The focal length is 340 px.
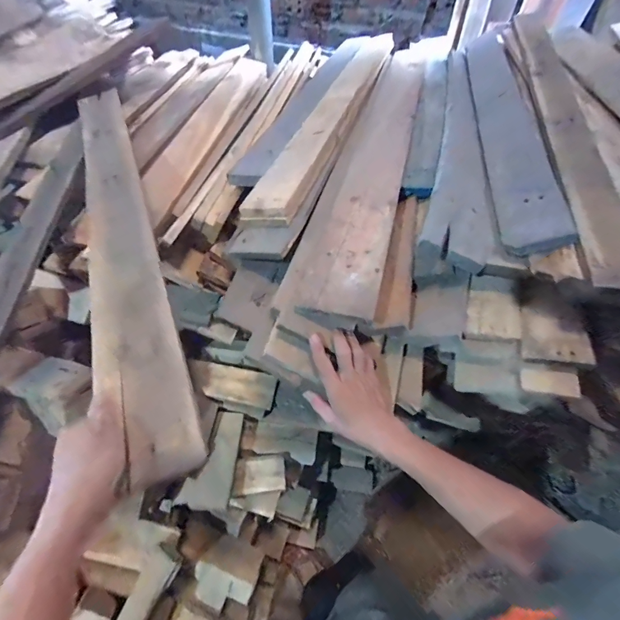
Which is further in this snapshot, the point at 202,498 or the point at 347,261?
the point at 202,498

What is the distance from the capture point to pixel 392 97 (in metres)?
1.02

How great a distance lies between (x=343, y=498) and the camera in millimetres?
1305

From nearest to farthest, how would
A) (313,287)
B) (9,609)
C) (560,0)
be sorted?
(9,609) < (313,287) < (560,0)

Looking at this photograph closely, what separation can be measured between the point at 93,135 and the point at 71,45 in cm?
50.7

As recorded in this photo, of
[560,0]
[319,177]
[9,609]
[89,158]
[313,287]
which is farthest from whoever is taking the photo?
[560,0]

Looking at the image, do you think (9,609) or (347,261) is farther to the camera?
(347,261)

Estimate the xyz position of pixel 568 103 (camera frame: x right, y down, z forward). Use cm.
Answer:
(56.8, -45.3, 74.5)

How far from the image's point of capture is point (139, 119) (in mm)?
1087

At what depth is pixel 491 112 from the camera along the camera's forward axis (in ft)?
2.72

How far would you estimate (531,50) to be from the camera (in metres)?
0.90

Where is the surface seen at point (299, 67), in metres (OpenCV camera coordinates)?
(-0.041, -0.947, 1.328)

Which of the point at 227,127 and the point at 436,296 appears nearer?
the point at 436,296

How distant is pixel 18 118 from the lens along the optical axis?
915 mm

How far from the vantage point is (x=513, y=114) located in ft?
2.59

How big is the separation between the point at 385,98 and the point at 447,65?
292 mm

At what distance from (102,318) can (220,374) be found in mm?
488

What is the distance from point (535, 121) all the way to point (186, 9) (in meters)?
1.80

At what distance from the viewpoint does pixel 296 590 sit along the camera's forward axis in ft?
3.61

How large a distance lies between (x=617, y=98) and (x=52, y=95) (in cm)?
146.2

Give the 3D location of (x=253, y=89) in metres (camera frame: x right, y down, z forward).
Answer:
(-0.216, -0.837, 1.290)

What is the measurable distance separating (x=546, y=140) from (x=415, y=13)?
138.6cm

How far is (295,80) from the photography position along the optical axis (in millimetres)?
1216
